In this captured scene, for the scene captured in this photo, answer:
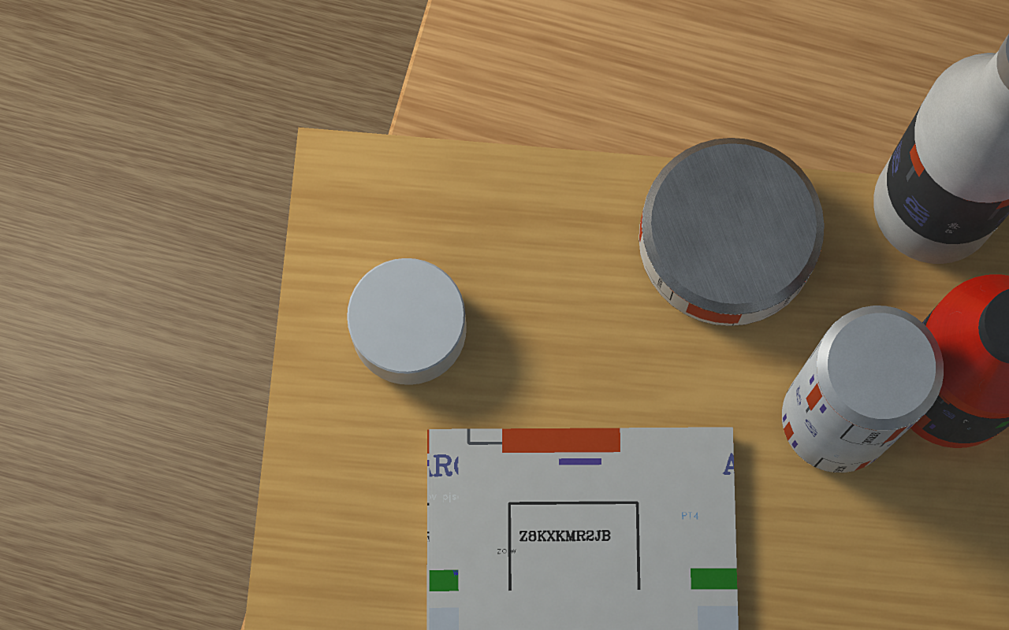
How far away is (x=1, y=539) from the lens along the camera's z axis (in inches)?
72.36

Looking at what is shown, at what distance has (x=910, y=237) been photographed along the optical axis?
1.076 m

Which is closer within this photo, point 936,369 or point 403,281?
point 936,369

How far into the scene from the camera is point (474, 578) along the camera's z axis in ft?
3.487

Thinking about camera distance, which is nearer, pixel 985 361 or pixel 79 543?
pixel 985 361

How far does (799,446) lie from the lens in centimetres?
106.4

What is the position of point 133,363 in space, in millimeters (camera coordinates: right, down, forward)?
(-301, 39, 1867)

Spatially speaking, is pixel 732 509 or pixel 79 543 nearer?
pixel 732 509

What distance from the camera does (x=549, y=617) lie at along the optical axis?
1059 mm

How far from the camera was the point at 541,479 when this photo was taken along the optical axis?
1.072 m

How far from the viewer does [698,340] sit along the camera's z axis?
1.096 meters

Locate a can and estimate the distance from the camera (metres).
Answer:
(862, 388), 0.955 metres

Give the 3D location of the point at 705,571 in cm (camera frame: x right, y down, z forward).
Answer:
(9.3, 11.8, 106.3)

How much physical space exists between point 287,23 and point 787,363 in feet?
3.055

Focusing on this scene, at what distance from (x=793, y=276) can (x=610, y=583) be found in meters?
0.165

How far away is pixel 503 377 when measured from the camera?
3.583 feet

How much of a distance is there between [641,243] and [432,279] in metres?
0.101

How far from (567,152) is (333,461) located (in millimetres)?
187
